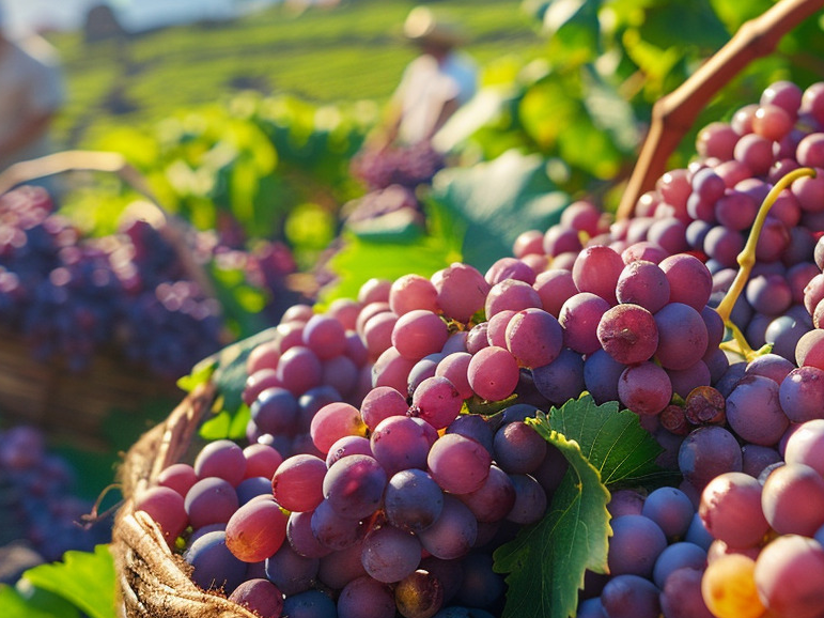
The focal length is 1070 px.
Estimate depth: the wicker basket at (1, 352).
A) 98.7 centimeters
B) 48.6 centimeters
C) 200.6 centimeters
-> A)
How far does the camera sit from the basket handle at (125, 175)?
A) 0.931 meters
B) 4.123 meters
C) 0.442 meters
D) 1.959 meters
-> A)
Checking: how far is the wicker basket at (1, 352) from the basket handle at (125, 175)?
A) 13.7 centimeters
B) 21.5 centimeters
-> B)
